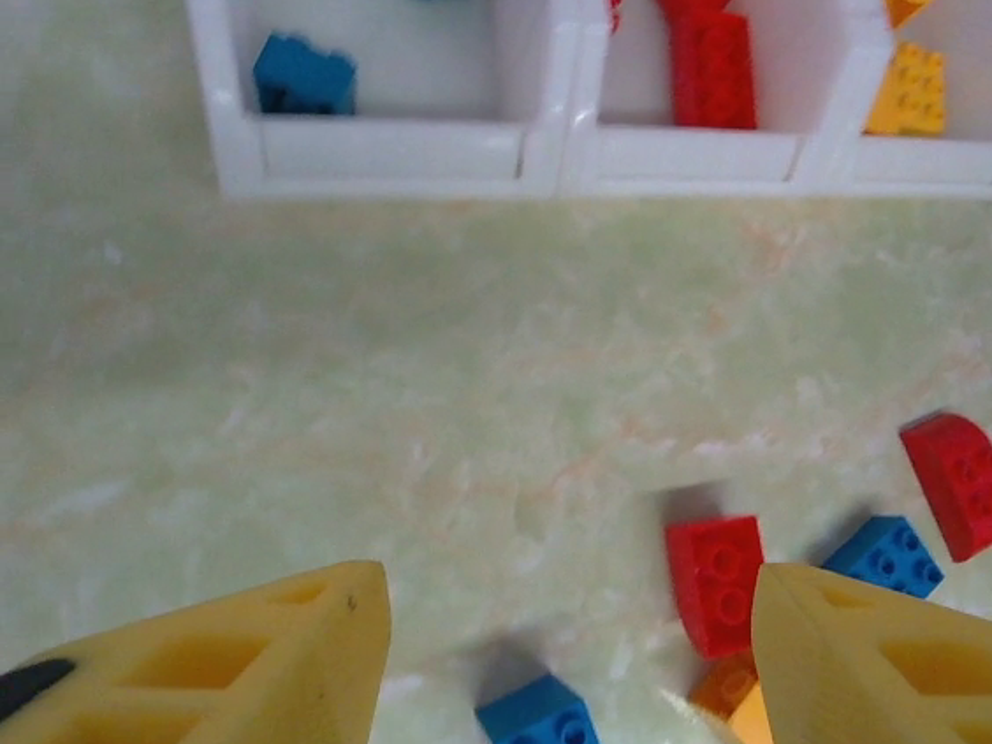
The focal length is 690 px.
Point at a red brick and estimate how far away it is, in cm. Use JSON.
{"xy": [716, 581], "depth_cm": 26.2}
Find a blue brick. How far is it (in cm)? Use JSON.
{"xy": [542, 725], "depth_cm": 21.9}
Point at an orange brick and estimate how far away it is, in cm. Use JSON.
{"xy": [722, 686], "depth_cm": 26.4}
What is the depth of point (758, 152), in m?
0.289
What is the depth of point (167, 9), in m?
0.275
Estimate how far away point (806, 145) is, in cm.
29.1
